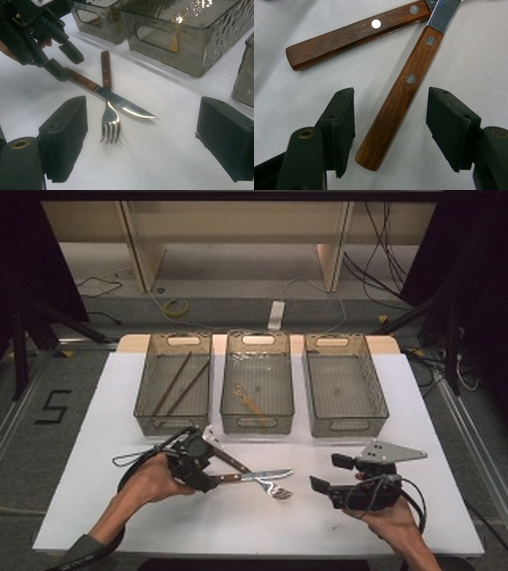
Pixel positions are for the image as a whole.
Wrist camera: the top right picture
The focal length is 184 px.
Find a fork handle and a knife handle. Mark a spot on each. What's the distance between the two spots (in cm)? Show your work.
Fork handle: at (353, 34), depth ~ 11.8 cm
Knife handle: at (396, 101), depth ~ 11.5 cm
Offset in the image plane ~ 5.1 cm
Depth offset = 11.8 - 11.5 = 0.3 cm
Distance = sqrt(offset in the image plane**2 + depth offset**2) = sqrt(5.1**2 + 0.3**2) = 5.1 cm
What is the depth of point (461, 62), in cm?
12.7
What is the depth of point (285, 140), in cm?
12.2
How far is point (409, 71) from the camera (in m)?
0.116
